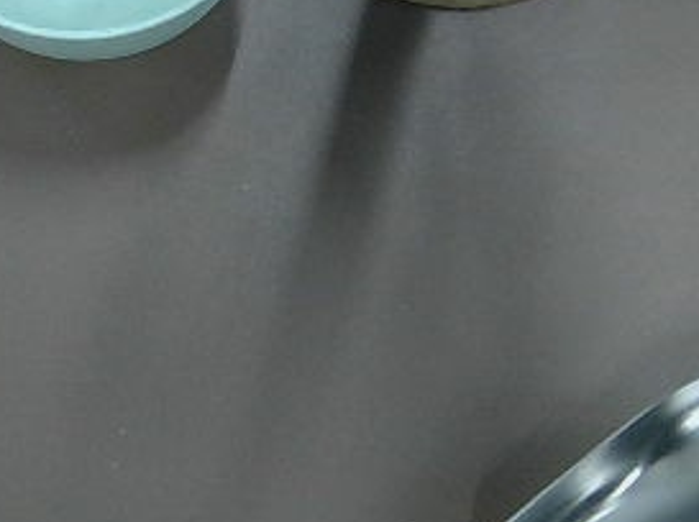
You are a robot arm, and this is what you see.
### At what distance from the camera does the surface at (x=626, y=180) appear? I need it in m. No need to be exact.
~0.46 m.

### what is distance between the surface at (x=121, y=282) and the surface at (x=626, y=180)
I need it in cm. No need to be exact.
~19 cm.

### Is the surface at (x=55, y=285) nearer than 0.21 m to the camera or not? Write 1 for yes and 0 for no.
0

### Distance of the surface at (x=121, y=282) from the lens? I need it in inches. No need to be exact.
~17 in.

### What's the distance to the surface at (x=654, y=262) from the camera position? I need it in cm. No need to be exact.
~45 cm.

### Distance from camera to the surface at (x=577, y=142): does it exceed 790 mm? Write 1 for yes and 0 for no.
0

